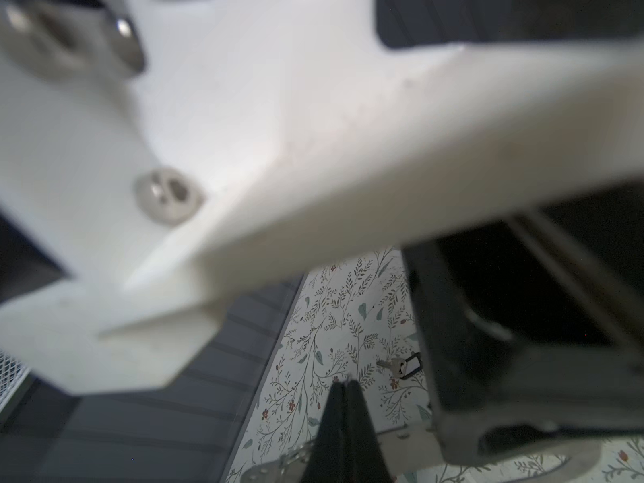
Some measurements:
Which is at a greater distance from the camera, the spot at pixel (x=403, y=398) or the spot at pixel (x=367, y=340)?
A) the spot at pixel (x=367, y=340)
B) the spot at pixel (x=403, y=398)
A
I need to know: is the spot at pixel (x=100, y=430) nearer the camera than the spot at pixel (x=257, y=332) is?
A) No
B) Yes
B
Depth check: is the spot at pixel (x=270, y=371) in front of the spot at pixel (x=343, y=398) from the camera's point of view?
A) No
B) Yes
A
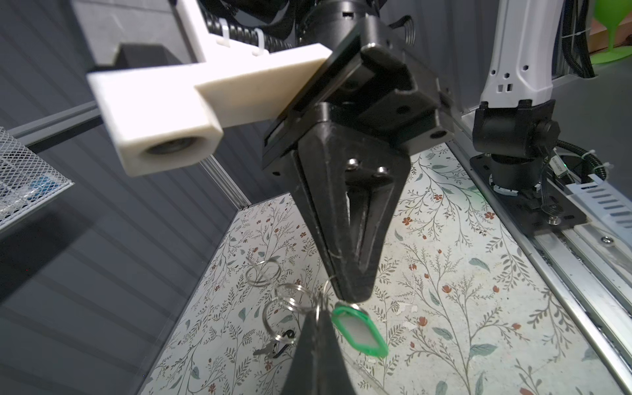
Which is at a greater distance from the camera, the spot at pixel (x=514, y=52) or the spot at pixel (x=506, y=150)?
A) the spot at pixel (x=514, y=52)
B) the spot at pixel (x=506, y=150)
B
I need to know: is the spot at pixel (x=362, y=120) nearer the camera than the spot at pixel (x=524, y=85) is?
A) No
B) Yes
B
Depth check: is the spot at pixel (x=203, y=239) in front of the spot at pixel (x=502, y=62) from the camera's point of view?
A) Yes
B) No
B
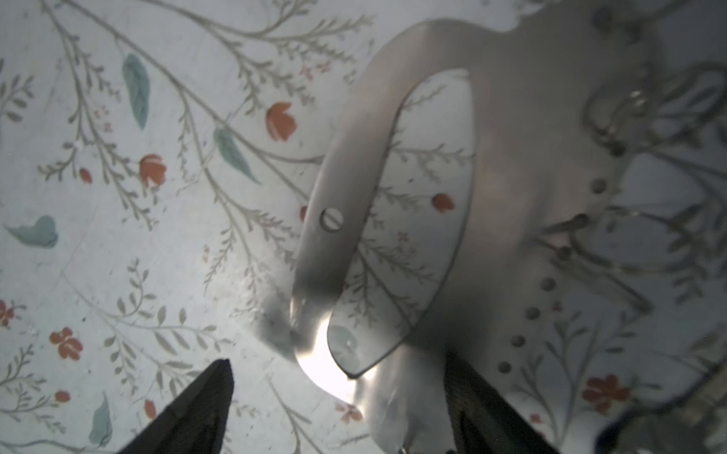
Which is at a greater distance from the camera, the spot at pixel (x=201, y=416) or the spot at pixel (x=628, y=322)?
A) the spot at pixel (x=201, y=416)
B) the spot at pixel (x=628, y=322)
B
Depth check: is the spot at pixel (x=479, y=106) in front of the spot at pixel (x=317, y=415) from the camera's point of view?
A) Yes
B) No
A
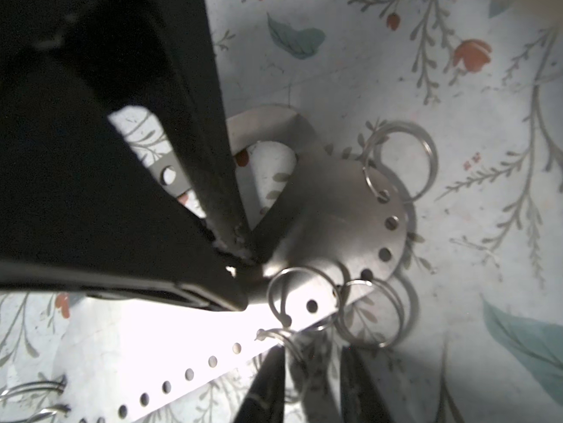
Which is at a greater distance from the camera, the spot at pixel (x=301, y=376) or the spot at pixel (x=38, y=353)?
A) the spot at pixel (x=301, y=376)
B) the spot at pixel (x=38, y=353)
B
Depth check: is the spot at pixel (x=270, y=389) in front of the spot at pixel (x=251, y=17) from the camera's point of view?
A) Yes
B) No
A
